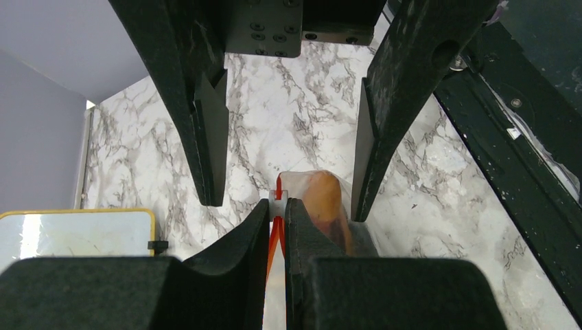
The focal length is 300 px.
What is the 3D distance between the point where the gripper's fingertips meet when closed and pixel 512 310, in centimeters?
31.6

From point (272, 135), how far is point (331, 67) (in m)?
0.159

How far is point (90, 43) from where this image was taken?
67.1cm

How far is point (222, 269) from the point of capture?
62 millimetres

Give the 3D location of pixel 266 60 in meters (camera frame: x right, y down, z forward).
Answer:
(-0.054, -0.216, 0.590)

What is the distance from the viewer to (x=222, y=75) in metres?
0.139

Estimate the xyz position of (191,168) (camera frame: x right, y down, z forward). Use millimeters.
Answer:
(-43, 0, 124)

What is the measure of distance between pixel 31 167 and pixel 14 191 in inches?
2.51

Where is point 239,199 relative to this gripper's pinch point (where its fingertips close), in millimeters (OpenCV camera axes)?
(-82, 32, 339)

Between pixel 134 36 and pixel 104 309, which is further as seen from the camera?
pixel 134 36

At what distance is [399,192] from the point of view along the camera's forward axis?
1.312 ft

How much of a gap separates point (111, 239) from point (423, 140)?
49.6 cm

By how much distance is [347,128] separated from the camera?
466mm

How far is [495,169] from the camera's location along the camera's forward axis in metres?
0.368

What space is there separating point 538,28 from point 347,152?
0.315 m

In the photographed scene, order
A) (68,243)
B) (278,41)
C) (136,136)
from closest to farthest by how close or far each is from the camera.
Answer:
(278,41) < (68,243) < (136,136)

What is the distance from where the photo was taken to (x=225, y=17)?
122 millimetres

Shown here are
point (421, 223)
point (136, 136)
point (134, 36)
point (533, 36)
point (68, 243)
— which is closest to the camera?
point (134, 36)

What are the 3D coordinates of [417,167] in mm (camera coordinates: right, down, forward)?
(168, -2, 403)

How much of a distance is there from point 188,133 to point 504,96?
1.424 ft

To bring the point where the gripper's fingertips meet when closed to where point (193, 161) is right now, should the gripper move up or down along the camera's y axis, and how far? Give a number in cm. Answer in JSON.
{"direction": "up", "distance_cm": 2.1}

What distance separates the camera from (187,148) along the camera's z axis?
118 mm

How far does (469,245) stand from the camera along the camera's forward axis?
34.7 cm

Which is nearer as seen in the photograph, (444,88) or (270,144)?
(444,88)

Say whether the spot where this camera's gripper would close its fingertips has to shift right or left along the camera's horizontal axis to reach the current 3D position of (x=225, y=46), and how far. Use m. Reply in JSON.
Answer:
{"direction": "left", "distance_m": 0.026}

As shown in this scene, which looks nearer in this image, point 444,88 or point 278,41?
point 278,41

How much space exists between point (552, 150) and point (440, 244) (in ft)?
0.564
